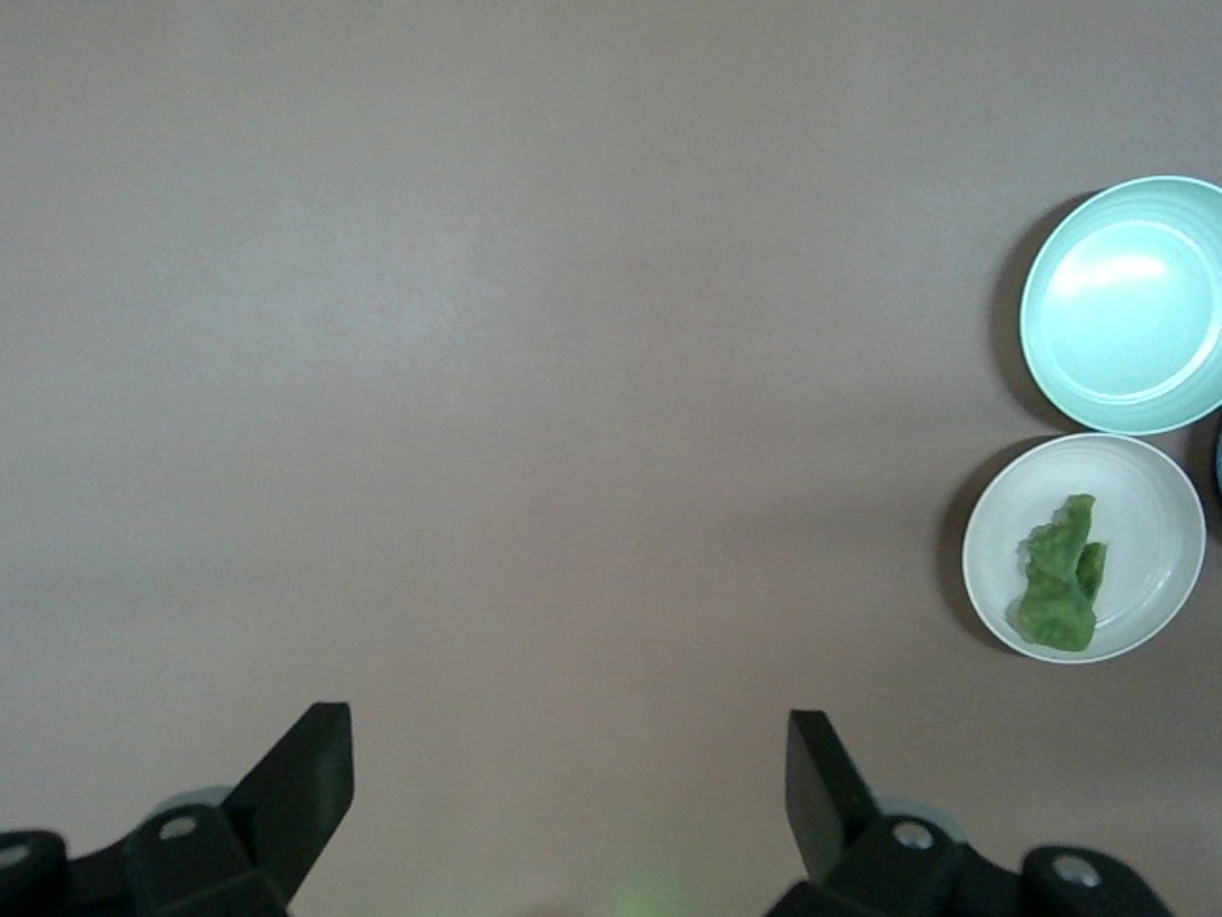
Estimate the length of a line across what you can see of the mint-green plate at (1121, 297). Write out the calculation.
Real size ≈ 19.0 cm
Edge pixels: (1120, 186), (1120, 432)
Size in the image = 432 - 186 = 246 px
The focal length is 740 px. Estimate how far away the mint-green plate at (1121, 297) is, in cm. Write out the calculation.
Distance = focal length * real size / size in the image = 740 * 19.0 / 246 = 57.2 cm
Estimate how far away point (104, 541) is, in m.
0.645
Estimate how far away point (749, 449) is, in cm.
62.1
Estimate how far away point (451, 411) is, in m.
0.620
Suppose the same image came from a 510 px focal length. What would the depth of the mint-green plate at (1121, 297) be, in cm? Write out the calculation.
Distance = focal length * real size / size in the image = 510 * 19.0 / 246 = 39.4 cm
